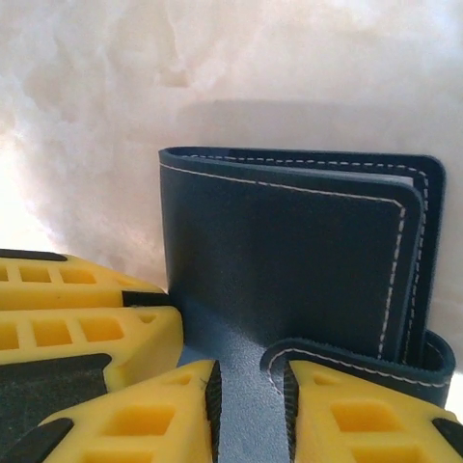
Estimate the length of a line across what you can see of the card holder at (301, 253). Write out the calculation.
True span ~ 7.4 cm
Opposite edges: (171, 296), (431, 283)
Span in pixels = sqrt((431 - 171)**2 + (296 - 283)**2) = 260 px
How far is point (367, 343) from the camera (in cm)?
8.5
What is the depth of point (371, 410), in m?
0.070
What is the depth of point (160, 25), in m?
0.116
